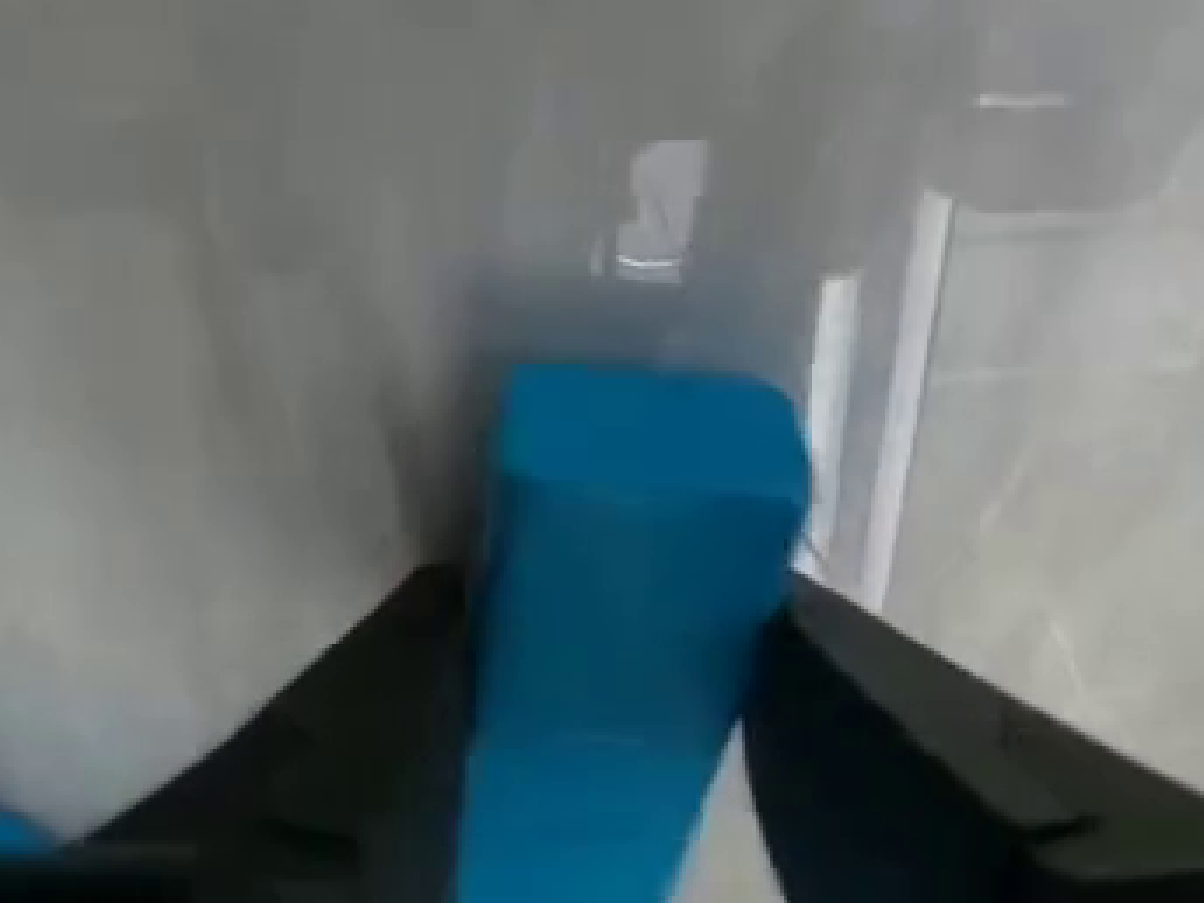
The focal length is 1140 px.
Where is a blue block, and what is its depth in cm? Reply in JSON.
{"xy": [652, 467], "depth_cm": 8.4}
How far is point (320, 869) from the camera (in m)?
0.061
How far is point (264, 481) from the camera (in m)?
0.103
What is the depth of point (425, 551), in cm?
10.8
